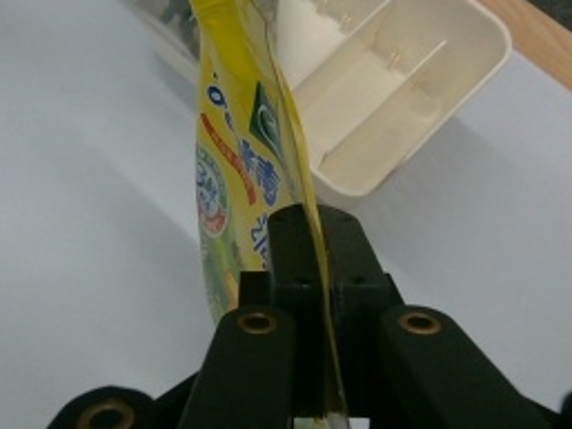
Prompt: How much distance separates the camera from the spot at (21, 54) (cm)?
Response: 37.4

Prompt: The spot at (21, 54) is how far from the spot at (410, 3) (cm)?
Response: 30.0

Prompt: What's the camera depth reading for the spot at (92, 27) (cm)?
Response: 38.7

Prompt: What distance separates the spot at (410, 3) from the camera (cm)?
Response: 33.7

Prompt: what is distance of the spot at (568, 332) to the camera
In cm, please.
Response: 34.2

